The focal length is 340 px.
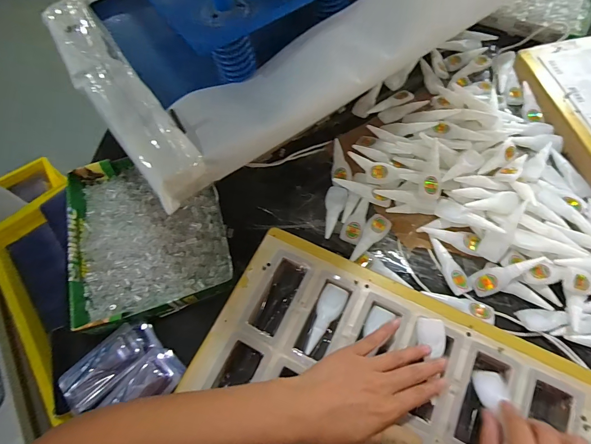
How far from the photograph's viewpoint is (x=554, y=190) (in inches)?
18.70

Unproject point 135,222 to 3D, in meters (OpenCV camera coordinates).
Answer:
(-0.235, 0.001, 0.493)

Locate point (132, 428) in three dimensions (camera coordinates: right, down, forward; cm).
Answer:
(-13.9, 17.5, 28.5)

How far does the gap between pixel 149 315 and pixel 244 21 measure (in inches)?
14.38

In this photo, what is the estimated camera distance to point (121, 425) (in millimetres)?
285

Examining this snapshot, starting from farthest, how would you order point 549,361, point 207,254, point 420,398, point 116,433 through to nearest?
1. point 207,254
2. point 549,361
3. point 420,398
4. point 116,433

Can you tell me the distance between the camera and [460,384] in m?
0.363

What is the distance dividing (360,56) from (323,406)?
0.386m

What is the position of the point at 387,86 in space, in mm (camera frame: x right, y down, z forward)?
(162, -238, 590)

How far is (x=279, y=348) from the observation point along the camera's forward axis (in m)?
0.389

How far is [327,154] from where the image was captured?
0.536 m

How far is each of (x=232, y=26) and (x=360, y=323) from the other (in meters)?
0.356

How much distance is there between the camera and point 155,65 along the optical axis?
455mm

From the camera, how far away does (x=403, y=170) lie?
0.477 m

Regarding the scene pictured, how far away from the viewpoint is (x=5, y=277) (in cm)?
71.7

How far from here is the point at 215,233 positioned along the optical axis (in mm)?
477

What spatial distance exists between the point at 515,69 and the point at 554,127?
0.128m

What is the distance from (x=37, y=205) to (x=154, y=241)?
0.484 m

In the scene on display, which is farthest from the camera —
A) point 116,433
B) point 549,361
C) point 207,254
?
point 207,254

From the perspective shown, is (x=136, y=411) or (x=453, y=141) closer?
(x=136, y=411)

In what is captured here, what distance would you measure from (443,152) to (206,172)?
1.087 feet

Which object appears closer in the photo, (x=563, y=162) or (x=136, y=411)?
(x=136, y=411)

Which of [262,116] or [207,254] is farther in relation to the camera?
[207,254]
